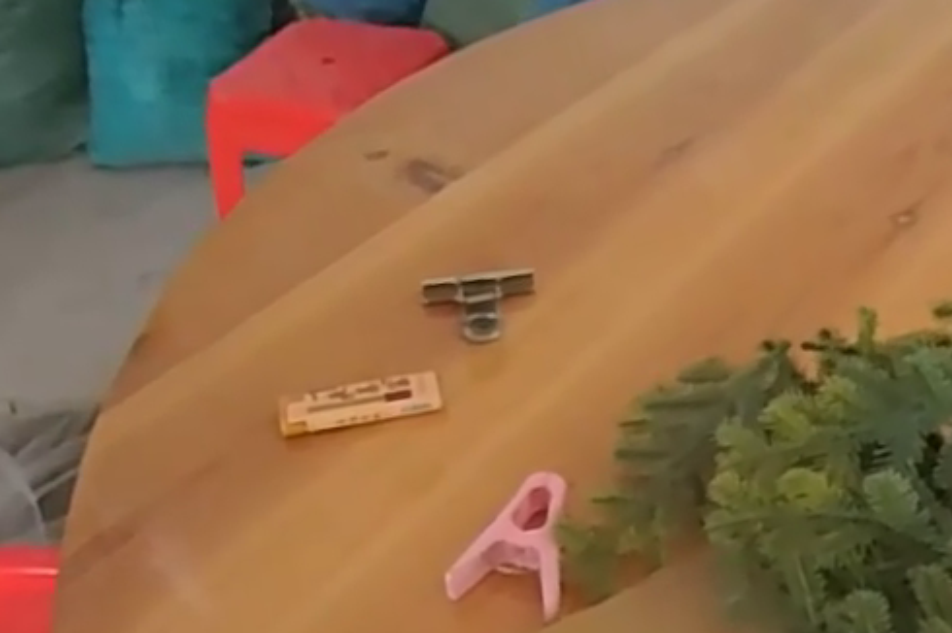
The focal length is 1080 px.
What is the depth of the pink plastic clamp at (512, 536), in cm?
45.0
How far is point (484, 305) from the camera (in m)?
0.575
